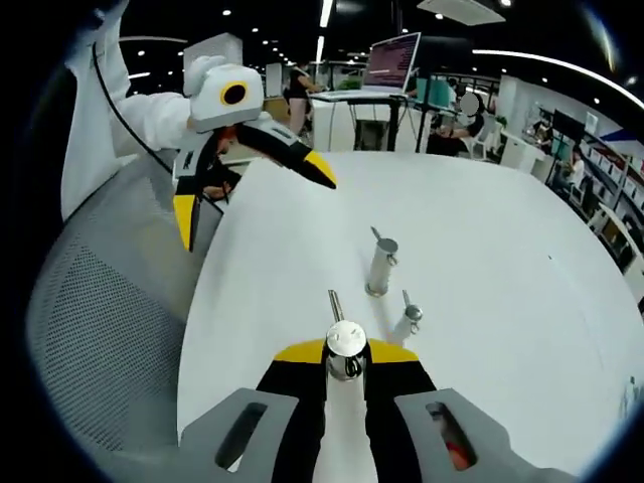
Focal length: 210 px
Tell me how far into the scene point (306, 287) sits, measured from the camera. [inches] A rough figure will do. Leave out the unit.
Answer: 9
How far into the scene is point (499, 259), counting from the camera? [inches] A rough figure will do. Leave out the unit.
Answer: 10
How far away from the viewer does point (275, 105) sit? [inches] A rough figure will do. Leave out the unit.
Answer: 159
